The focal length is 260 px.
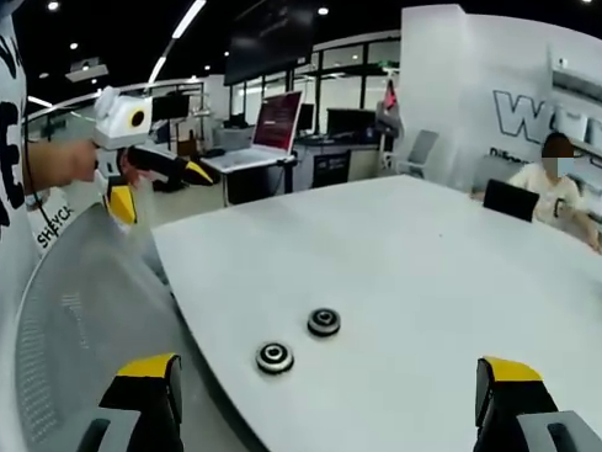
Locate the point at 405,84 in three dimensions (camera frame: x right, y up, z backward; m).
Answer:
(1.068, 1.519, -2.305)

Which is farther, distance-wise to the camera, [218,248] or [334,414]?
[218,248]

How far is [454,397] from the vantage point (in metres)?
0.205

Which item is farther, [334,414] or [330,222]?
[330,222]

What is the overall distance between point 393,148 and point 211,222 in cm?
239.6

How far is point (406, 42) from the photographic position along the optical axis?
2142 millimetres

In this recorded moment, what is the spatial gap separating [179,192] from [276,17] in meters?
3.020

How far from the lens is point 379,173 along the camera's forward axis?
8.477ft

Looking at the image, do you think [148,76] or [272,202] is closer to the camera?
[272,202]

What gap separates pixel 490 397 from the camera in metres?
0.061

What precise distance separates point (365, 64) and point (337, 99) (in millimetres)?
737

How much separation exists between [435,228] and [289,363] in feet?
1.767

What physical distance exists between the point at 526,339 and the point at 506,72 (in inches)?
103.21

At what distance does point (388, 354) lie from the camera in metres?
0.278

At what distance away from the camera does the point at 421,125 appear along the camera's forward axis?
7.517ft

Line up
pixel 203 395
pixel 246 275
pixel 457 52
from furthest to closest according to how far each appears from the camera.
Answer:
pixel 457 52, pixel 246 275, pixel 203 395

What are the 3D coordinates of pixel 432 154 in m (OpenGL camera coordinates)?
(1.293, 0.724, -2.283)

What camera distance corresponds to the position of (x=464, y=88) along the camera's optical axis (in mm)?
1903

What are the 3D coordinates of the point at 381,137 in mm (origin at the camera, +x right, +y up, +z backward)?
(828, 944, -2545)

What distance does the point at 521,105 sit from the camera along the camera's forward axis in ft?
5.143

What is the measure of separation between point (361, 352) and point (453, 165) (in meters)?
2.508

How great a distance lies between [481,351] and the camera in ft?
0.847

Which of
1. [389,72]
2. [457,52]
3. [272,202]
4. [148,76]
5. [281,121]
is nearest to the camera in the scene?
[272,202]
